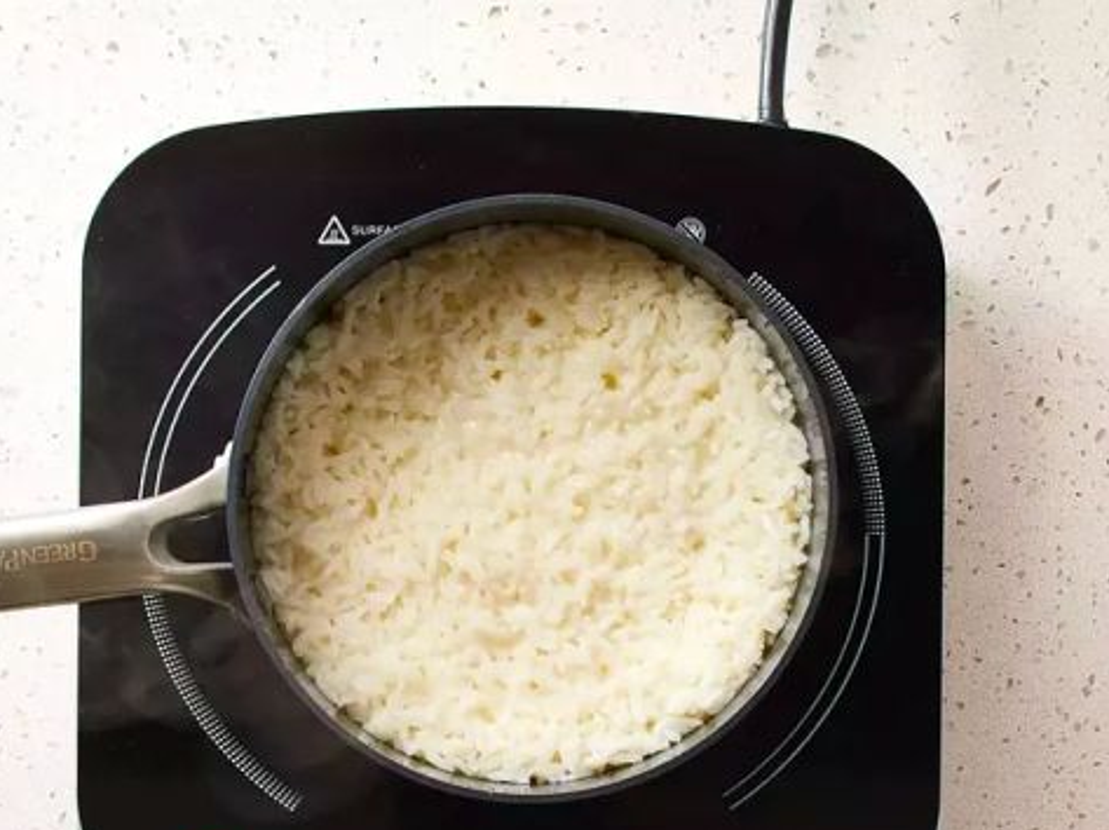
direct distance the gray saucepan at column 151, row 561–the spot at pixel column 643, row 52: 28.0 centimeters
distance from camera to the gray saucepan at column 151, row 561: 81.3 centimeters
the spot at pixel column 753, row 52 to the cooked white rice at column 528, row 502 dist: 20.5 centimeters
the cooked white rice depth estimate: 84.5 centimeters
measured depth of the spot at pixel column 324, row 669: 84.3 centimeters
